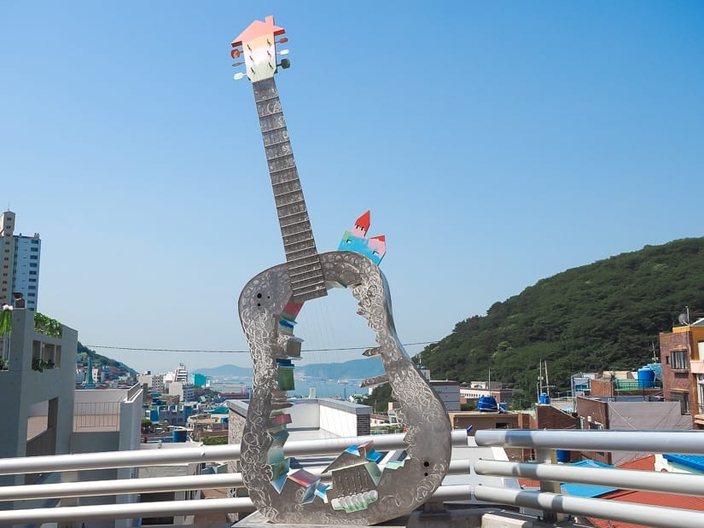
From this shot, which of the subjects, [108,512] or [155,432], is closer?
[108,512]

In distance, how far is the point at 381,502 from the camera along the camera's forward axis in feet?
11.7

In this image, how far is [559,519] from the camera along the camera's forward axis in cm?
335

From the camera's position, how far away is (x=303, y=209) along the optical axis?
402 cm

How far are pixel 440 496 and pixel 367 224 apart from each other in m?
1.61

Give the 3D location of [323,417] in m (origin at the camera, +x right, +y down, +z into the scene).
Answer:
(-0.76, 4.17, 18.06)

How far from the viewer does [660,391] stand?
3569cm

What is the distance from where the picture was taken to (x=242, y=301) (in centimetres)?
408

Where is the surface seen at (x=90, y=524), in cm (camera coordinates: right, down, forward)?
(-619, 617, 1576)

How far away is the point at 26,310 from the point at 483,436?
12.2 metres

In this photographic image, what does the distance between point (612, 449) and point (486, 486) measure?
34.5 inches

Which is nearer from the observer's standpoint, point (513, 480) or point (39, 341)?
point (513, 480)

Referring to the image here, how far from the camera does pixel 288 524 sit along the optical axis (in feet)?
12.2

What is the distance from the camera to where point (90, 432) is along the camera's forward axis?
19328 millimetres

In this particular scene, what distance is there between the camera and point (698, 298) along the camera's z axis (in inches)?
2960

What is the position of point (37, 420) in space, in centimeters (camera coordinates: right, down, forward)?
(-966, 481, 2047)

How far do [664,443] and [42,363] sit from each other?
14.8 metres

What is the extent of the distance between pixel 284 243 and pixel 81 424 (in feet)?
66.0

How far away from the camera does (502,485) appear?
4.23m

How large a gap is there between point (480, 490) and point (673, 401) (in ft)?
88.3

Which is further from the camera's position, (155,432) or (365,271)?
(155,432)

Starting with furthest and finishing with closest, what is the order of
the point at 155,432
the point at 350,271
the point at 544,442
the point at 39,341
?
the point at 155,432, the point at 39,341, the point at 350,271, the point at 544,442

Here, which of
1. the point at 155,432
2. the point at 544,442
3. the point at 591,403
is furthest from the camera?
the point at 155,432
